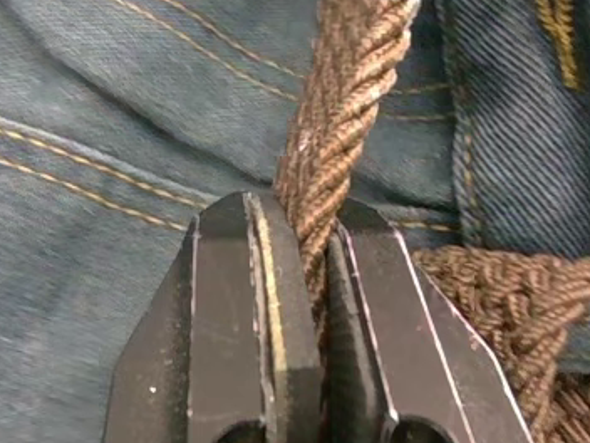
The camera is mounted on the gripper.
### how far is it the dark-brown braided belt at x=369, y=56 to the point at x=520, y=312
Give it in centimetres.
4.2 centimetres

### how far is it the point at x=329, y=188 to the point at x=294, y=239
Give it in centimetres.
0.7 centimetres

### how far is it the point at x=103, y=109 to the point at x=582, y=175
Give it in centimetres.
8.7 centimetres

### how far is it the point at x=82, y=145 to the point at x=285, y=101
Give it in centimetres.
4.0 centimetres

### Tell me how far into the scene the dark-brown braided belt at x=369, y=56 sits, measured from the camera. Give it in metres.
0.075 metres

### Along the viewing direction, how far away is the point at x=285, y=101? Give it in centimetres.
13.1 centimetres

